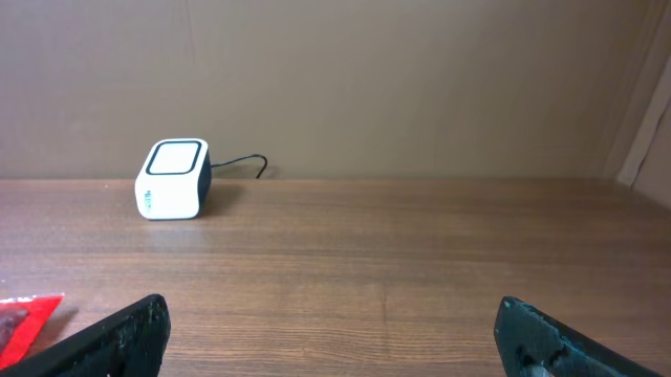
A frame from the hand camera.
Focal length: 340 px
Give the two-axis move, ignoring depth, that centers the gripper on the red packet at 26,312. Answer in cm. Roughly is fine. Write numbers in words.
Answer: twenty-eight centimetres to the left, sixteen centimetres down
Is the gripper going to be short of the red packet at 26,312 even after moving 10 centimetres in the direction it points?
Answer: yes
